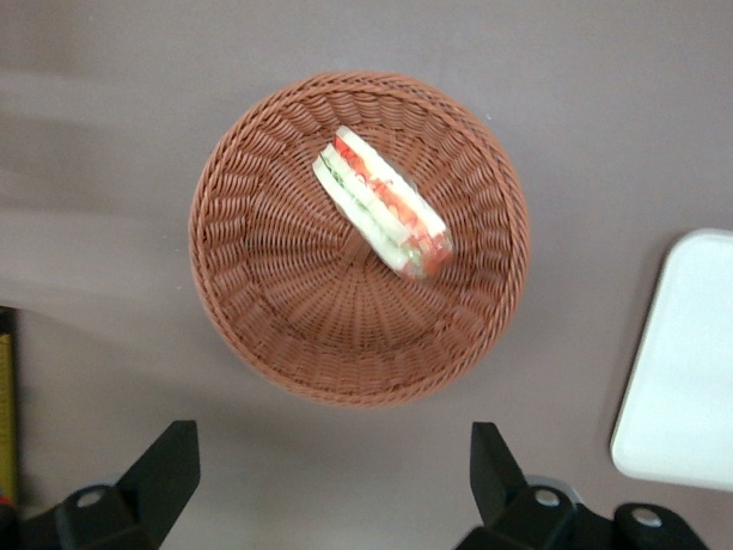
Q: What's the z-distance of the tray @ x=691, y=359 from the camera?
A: 18.1 inches
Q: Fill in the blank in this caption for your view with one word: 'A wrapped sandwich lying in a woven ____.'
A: Basket
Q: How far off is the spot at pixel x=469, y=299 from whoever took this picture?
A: 17.1 inches
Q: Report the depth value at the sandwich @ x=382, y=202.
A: 13.3 inches
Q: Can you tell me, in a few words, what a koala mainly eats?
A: Eucalyptus leaves
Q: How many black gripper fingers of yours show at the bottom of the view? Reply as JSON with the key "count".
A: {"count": 2}
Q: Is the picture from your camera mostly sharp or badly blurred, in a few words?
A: Mostly sharp, slightly soft
